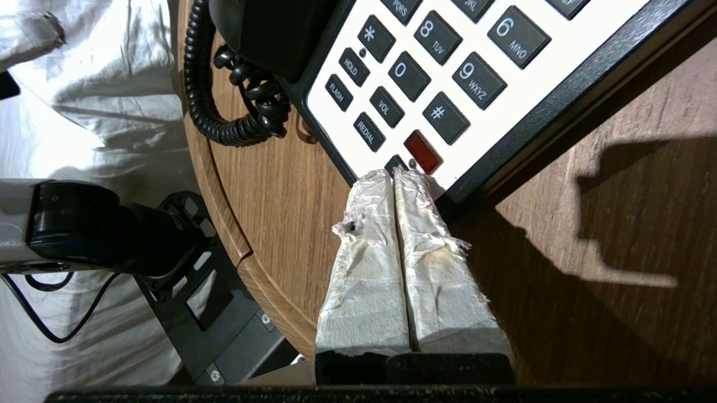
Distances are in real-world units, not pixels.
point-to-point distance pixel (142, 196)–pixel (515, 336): 53.4 cm
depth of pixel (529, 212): 13.6 cm
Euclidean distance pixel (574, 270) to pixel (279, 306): 15.8 cm
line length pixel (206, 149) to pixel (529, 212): 21.4 cm
